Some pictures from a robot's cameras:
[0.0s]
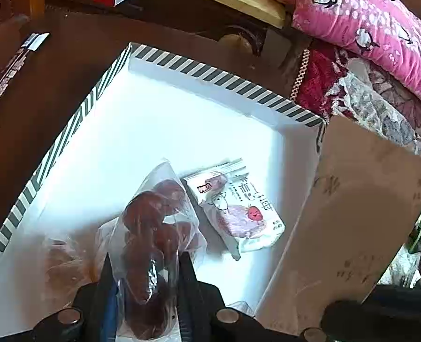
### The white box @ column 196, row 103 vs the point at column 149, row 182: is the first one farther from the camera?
Yep.

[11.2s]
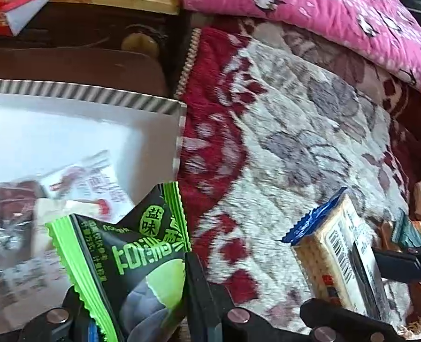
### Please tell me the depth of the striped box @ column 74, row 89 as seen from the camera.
9.6 in.

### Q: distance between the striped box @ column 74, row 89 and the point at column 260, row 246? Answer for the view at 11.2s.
9.0 in.

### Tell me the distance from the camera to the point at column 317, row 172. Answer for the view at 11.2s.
12.0 in.

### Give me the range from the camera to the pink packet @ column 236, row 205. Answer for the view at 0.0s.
9.0 in.

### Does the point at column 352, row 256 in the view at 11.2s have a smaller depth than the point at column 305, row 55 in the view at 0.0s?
Yep.

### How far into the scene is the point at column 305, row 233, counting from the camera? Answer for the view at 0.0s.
4.0 in.

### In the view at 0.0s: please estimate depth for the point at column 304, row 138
12.2 in.

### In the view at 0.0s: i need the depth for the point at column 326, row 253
3.8 in.

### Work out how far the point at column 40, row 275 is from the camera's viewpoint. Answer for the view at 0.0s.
6.2 in.

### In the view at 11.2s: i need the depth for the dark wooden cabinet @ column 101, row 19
19.3 in.

